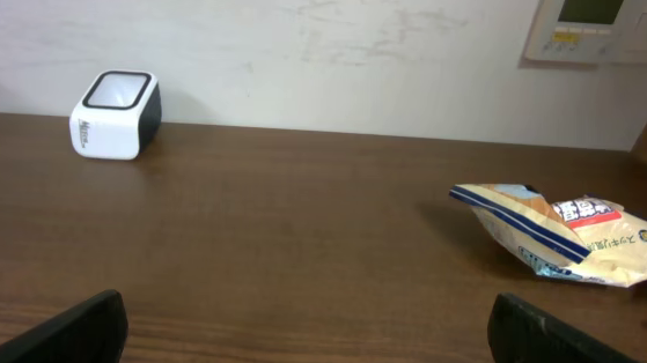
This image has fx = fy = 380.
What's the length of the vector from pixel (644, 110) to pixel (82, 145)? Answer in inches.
about 33.7in
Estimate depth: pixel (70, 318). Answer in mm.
about 73mm
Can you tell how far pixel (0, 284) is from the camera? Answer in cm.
about 29.8cm
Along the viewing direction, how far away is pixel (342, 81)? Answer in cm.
about 59.8cm
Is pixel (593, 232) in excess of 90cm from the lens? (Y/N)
N
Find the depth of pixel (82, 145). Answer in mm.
about 478mm
